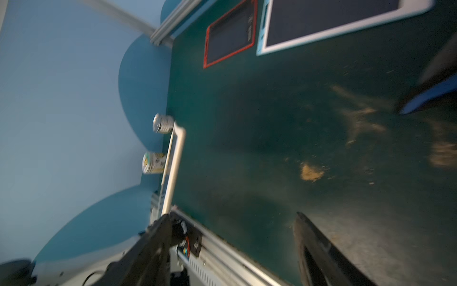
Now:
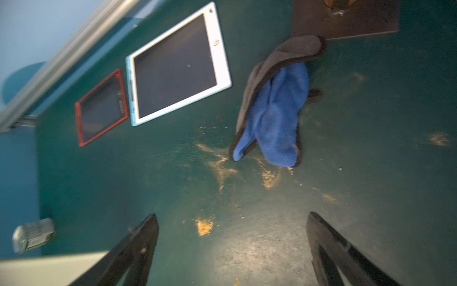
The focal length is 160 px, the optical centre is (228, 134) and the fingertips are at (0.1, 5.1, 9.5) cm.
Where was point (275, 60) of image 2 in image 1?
out of view
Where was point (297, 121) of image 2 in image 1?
out of view
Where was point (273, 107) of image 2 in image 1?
out of view
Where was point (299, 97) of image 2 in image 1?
out of view
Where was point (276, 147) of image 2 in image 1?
out of view
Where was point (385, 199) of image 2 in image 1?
out of view
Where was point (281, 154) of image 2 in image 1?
out of view
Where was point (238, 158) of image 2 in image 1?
[406, 112]
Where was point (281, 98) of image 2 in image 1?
out of view
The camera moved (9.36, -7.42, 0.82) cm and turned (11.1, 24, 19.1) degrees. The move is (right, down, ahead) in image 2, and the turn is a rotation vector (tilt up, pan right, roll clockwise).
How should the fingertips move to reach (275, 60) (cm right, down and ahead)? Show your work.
In image 1: out of view, so can't triangulate
Depth ≈ 22.8 cm
Right of the camera ≈ 6.7 cm
Down from the camera ≈ -9.7 cm
Offset = (right, down, depth) - fingertips = (6.7, -9.7, 22.8) - (0.1, 5.1, 9.5) = (6.6, -14.8, 13.3) cm
Between the fingers? no
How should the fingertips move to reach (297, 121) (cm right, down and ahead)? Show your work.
In image 1: out of view, so can't triangulate
Depth ≈ 25.4 cm
Right of the camera ≈ 10.9 cm
Down from the camera ≈ -1.9 cm
Offset = (right, down, depth) - fingertips = (10.9, -1.9, 25.4) - (0.1, 5.1, 9.5) = (10.8, -7.0, 15.9) cm
Between the fingers? no
